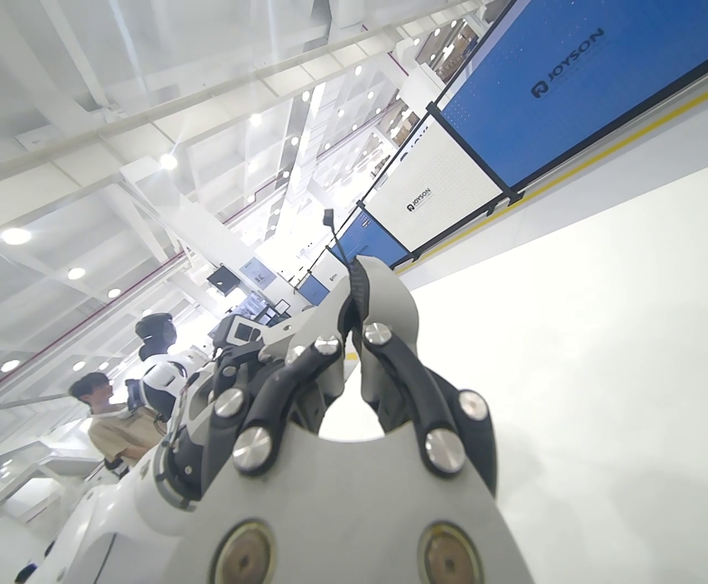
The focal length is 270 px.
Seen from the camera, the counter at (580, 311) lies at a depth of 27 cm.
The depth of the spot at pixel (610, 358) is 22 cm.
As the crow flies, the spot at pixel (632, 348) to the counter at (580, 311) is 7 cm.
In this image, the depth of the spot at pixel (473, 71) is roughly 183 cm.
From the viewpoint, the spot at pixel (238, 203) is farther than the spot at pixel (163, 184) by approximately 259 cm.
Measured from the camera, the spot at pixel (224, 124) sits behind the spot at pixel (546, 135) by 376 cm.
